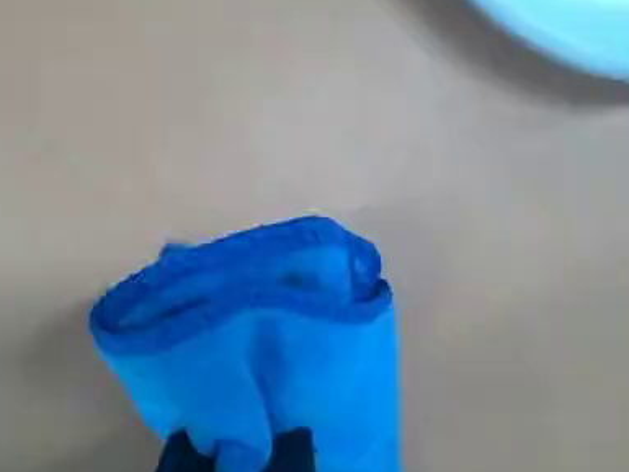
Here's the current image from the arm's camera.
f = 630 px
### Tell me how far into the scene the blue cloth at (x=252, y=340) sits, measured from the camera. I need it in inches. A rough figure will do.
5 inches

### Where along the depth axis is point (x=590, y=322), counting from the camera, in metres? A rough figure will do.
0.24 metres

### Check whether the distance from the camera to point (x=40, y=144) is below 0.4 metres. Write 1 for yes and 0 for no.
1

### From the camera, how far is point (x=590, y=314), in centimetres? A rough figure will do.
24 centimetres

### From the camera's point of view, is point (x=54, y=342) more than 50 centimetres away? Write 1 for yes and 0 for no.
0

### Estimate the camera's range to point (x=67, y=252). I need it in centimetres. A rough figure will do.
21 centimetres

